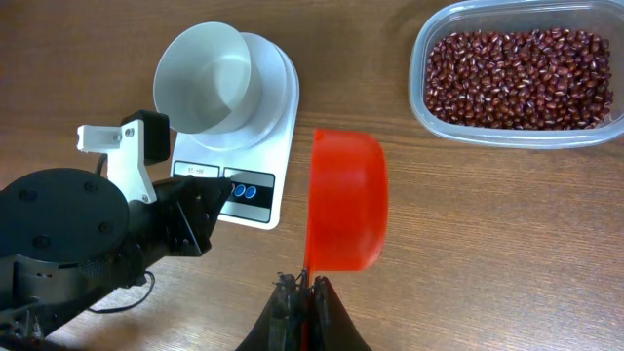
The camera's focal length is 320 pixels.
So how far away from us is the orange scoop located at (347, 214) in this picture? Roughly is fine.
4 inches.
